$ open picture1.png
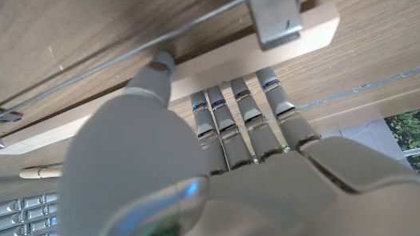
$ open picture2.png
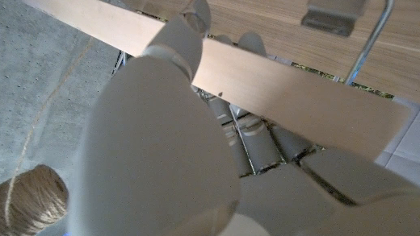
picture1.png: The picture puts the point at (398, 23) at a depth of 4.9 inches.
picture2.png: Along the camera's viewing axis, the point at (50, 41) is 28.8 inches out.
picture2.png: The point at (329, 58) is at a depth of 15.5 inches.
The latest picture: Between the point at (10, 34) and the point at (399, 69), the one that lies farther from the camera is the point at (10, 34).
